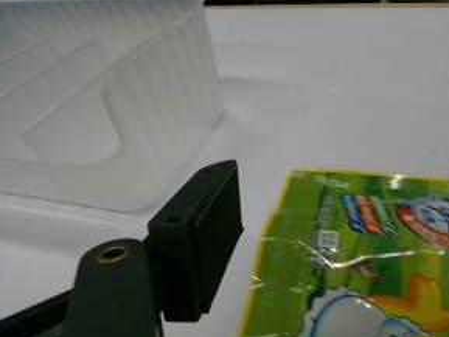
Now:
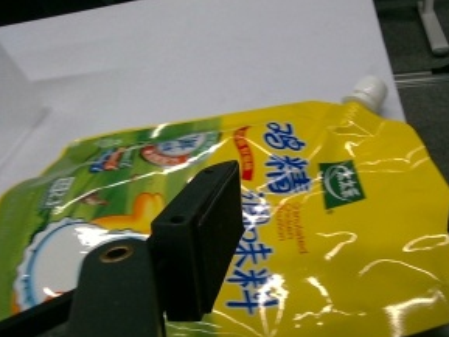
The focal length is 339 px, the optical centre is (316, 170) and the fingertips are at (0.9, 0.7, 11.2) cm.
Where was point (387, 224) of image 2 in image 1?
out of view
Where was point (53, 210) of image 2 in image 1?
[326, 271]
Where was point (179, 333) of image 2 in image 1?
out of view
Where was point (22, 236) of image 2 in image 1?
[299, 297]
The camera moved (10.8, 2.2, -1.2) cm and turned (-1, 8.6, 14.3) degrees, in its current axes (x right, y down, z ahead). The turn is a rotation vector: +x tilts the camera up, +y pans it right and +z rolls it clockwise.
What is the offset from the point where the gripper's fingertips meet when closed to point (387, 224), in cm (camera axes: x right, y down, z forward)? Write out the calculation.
Same point in image 1: out of view, so can't triangulate
Depth ~ 14.8 cm
Right of the camera = (x - centre x) * depth / focal length = (387 - 316) * 14.8 / 339 = 3.1 cm
Down from the camera = (y - centre y) * depth / focal length = (224 - 170) * 14.8 / 339 = 2.4 cm
From the fingertips = (right, down, depth) - fingertips = (3.1, 2.4, 14.8) - (0.9, 0.7, 11.2) = (2.2, 1.7, 3.6) cm
If I closed now, would that point be between the fingertips? no
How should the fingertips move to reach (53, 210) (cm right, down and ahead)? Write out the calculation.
Same point in image 1: (326, 271)
Lens distortion: small
With the camera's turn undone = (326, 271) rotated by (1, -8.6, -14.3) degrees = (299, 266)
Shift in x = 299 - 53 = 246 px
Pixels from centre = 299 - 316 = -17 px
Depth = (focal length * move right - pixels from centre * move ahead) / shift = (339 * 10.8 - (-17) * (-1.2)) / 246 = (3661.2 - 20.4) / 246 = 3640.8 / 246 = 14.8 cm
Right of the camera = (x - centre x) * depth / focal length = (53 - 316) * 14.8 / 339 = -11.5 cm
Down from the camera = (y - centre y) * depth / focal length = (210 - 170) * 14.8 / 339 = 1.7 cm
From the fingertips = (right, down, depth) - fingertips = (-11.5, 1.7, 14.8) - (0.9, 0.7, 11.2) = (-12.4, 1.0, 3.6) cm
If I closed now, would that point be between the fingertips? no
